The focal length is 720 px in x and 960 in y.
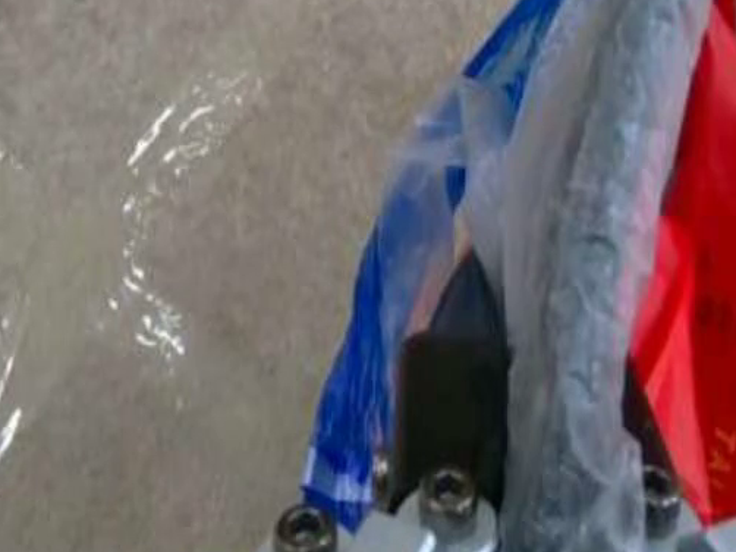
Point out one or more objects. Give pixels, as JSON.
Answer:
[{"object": "plastic bag", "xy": [393, 278]}]

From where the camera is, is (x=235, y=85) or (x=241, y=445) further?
(x=235, y=85)

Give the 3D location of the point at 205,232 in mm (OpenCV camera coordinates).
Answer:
(-103, -20, 477)

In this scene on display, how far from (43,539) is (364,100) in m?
0.31

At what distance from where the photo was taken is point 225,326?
0.46m

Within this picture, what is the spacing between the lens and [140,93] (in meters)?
0.50

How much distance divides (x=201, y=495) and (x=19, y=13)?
0.27m

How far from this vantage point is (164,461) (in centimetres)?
42.2

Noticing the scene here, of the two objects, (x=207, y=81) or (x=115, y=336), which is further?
(x=207, y=81)

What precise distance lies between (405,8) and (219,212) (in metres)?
0.21

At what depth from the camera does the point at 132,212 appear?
1.537 feet

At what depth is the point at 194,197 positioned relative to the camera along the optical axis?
0.48 meters

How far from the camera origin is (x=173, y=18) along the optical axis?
52.6 centimetres

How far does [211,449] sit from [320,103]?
0.683 feet

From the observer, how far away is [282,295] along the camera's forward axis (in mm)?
476

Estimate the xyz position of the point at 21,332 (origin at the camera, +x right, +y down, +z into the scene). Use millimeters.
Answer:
(-195, 25, 426)

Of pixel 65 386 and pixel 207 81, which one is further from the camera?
pixel 207 81

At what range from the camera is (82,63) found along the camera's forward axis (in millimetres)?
495
